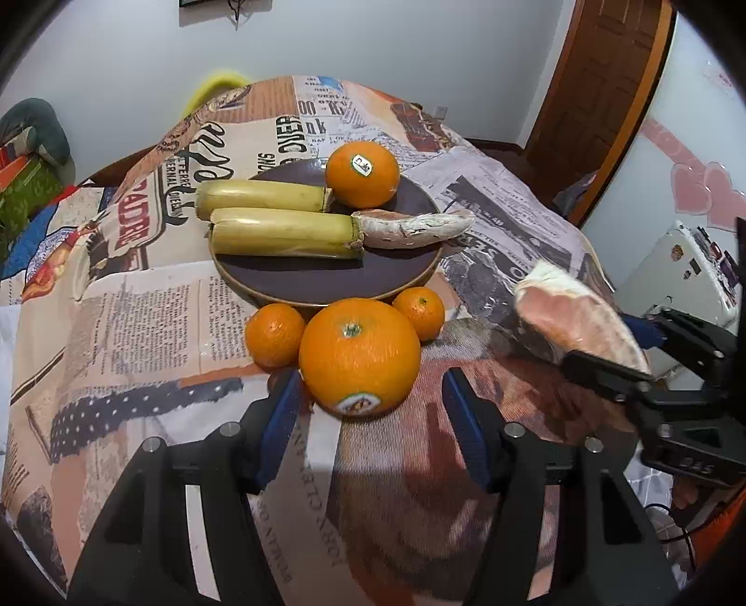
teleop here, will the big orange @ (x=358, y=358) fit between the pads at 100 mm open? Return a boolean. true
